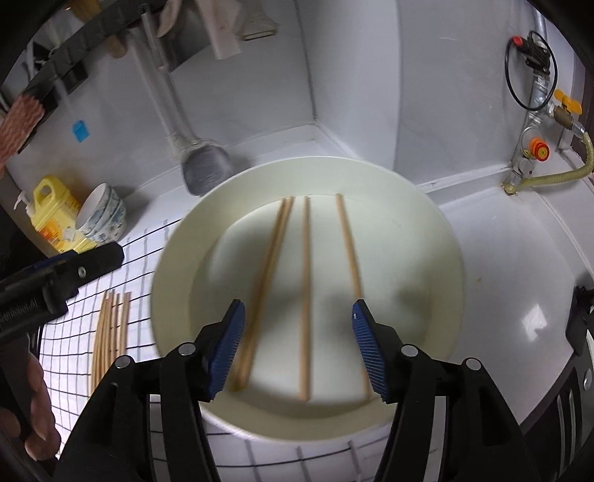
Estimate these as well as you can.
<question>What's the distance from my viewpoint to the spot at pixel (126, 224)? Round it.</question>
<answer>40 centimeters</answer>
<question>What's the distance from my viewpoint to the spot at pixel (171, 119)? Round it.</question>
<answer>33 centimeters</answer>
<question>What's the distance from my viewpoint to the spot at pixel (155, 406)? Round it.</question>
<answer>18 centimeters</answer>
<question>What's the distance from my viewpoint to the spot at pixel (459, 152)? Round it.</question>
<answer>24 centimeters</answer>
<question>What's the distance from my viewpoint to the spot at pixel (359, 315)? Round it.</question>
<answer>11 centimeters</answer>
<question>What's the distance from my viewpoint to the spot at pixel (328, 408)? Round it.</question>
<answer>15 centimeters</answer>
